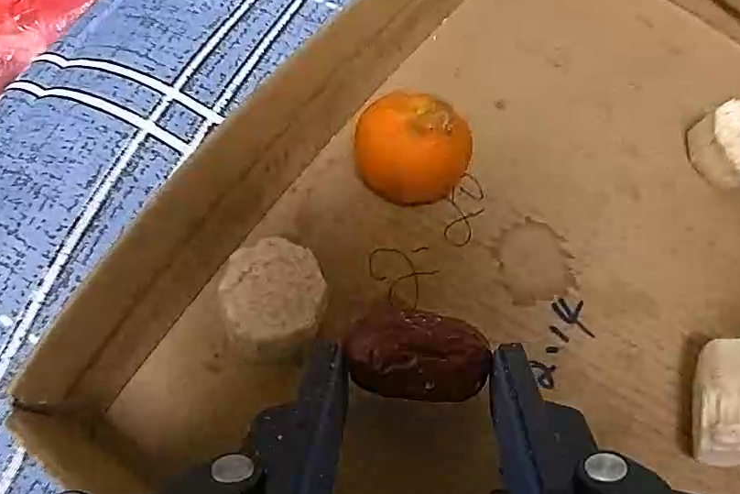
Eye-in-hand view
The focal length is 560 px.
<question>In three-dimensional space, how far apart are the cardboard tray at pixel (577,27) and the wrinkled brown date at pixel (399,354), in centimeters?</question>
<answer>Straight line: 17.0 cm.</answer>
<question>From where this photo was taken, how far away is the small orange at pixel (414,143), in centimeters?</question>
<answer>Maybe 14.6 cm.</answer>
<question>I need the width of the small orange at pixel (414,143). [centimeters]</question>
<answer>3.2 cm or so.</answer>
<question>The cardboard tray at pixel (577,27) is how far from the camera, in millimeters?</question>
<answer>I'd estimate 224 mm.</answer>
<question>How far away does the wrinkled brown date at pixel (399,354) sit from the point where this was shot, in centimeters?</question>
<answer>It's about 11.4 cm away.</answer>
